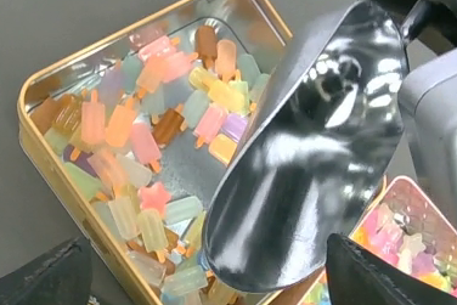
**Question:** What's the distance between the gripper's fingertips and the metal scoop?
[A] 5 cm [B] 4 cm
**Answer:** [A]

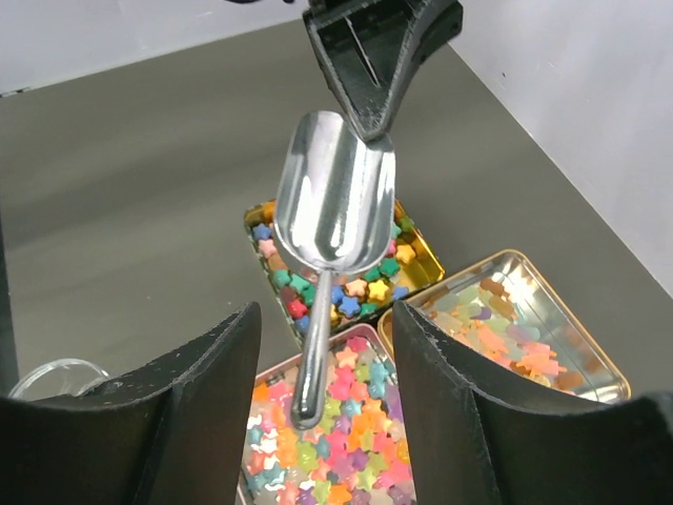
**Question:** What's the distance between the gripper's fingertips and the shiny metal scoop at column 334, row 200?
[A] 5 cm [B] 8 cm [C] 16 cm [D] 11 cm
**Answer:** [B]

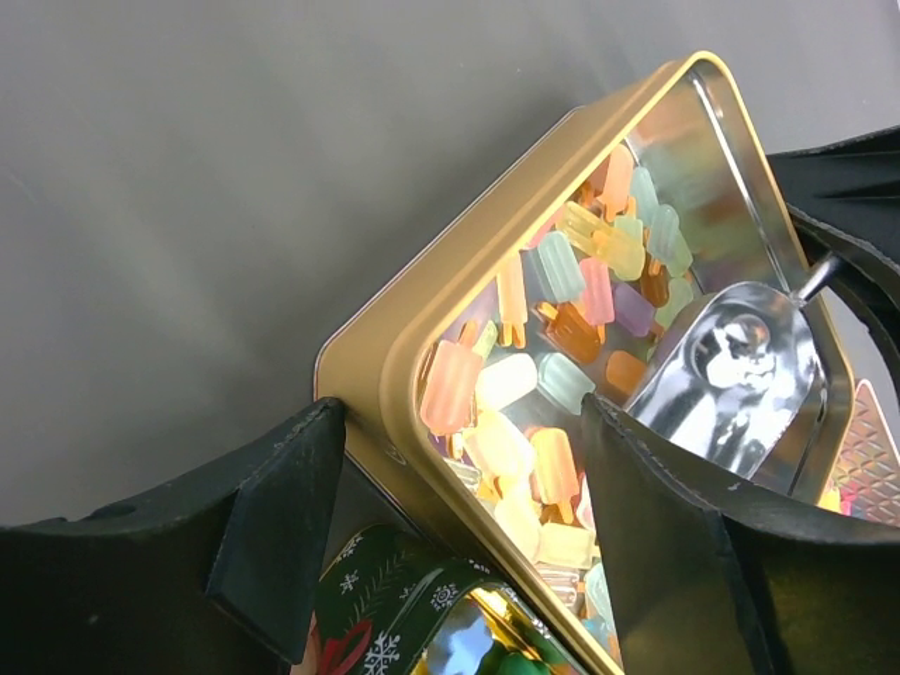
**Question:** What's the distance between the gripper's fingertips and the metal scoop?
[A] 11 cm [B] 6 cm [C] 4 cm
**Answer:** [A]

